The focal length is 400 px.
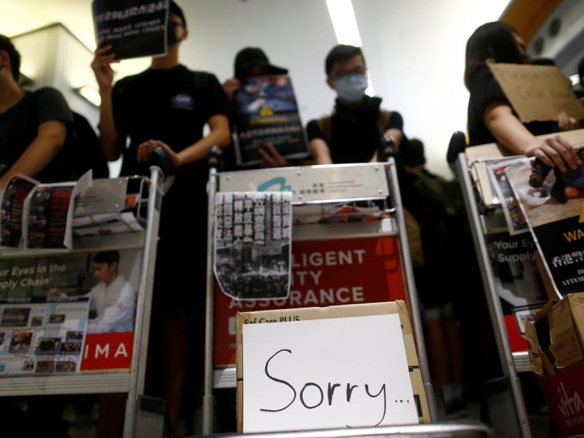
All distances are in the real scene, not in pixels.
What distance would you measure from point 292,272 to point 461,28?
1.68 meters

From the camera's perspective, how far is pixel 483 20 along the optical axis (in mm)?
2048

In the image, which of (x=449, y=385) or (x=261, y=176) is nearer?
(x=261, y=176)

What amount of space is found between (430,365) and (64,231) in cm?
169

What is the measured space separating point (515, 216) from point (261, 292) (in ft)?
2.89

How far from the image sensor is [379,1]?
9.01 feet

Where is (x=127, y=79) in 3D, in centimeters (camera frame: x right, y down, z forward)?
(-86, -72, 206)

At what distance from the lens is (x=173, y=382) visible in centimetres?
153

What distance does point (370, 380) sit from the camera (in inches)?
33.6

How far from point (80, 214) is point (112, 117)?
2.45ft

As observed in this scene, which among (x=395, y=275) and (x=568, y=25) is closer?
(x=395, y=275)

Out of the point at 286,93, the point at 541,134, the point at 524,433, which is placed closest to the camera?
the point at 524,433

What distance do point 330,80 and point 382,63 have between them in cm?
113

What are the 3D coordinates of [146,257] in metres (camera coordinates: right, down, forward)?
(-0.50, 0.13, 1.38)

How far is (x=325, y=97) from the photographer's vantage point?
3496 millimetres

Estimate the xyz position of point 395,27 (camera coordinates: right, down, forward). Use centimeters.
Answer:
(72, -134, 285)

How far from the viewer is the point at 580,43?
213 centimetres

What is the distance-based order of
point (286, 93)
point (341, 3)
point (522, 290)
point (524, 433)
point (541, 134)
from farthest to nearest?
point (341, 3) > point (286, 93) > point (541, 134) > point (522, 290) > point (524, 433)

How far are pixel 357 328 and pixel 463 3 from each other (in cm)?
214

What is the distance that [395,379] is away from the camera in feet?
2.81

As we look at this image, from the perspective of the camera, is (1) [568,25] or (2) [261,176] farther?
(1) [568,25]

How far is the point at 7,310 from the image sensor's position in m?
1.40

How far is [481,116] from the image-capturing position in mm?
1712
